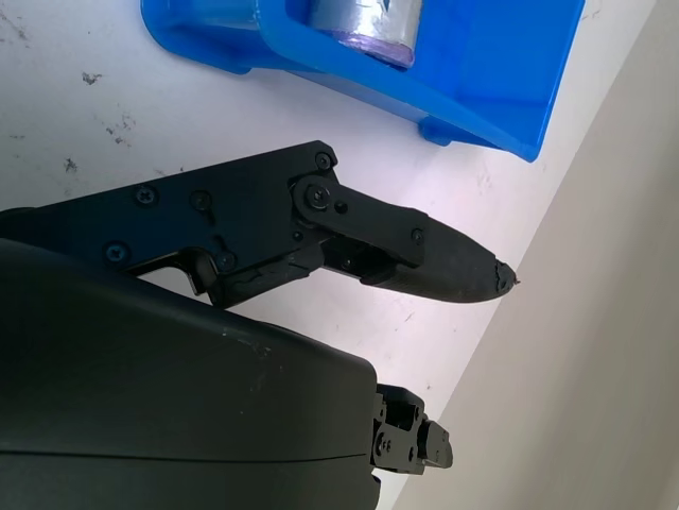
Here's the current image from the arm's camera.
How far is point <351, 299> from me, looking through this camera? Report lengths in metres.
~0.299m
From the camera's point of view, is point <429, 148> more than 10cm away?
yes
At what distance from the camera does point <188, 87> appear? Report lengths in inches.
~7.1in
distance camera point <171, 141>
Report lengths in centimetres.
~17.9cm
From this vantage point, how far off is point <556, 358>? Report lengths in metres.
~0.501m
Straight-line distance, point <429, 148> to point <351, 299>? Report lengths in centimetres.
~13.2cm
